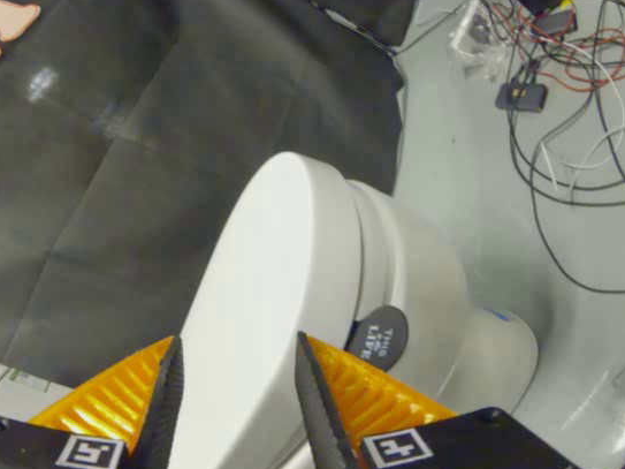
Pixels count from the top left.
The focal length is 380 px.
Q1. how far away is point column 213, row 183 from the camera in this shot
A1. About 78.4 centimetres.

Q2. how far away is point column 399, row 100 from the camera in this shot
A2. About 106.4 centimetres.

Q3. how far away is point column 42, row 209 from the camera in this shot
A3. About 60.4 centimetres.

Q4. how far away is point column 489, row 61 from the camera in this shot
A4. About 68.6 centimetres.

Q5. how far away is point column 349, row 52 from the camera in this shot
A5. About 101.7 centimetres.

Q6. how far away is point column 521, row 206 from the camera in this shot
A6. About 54.3 centimetres.

